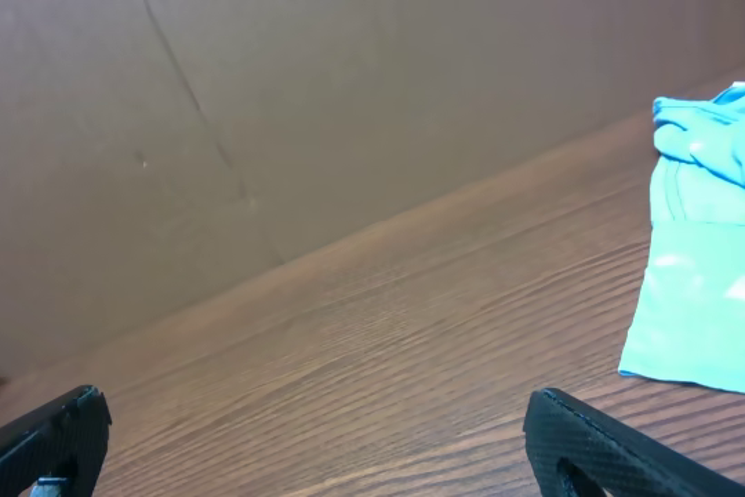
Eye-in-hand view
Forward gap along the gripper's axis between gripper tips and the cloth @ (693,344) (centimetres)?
15.3 cm.
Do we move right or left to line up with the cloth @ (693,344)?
Right.
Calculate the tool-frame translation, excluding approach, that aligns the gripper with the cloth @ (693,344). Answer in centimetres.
Right 23.1 cm; down 9.7 cm.
